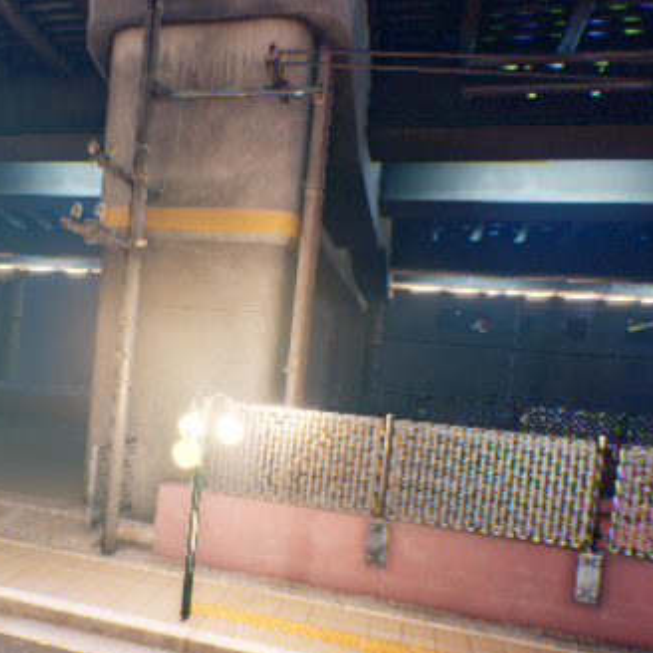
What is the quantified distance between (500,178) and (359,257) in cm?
906

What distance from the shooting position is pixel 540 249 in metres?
29.9

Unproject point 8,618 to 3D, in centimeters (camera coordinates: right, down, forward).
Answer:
(-338, 312, 603)

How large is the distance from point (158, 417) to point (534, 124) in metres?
9.25

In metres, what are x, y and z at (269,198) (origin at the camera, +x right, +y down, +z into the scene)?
(-0.94, -1.89, 9.90)

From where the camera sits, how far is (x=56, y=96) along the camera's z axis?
15.1 meters

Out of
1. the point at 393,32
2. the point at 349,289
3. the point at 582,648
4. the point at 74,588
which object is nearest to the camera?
the point at 74,588

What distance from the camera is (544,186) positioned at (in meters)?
19.0

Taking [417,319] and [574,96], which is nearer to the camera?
[574,96]

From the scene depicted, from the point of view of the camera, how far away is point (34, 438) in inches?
640

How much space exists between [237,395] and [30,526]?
3.65 metres

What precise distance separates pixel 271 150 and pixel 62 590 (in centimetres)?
687

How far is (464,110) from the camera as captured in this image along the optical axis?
45.7ft

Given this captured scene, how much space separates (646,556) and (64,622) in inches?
246

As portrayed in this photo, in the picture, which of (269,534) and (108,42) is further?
(108,42)

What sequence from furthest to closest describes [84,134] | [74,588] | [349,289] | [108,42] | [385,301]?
[385,301]
[349,289]
[84,134]
[108,42]
[74,588]

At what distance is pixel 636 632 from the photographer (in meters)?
7.47

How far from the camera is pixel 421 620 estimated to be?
290 inches

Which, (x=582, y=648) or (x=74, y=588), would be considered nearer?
(x=74, y=588)

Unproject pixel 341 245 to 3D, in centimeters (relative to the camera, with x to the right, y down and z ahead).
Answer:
(30, -257, 2208)

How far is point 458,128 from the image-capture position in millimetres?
13928

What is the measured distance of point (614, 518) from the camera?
7449 millimetres

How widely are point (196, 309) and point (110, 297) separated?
1511 mm
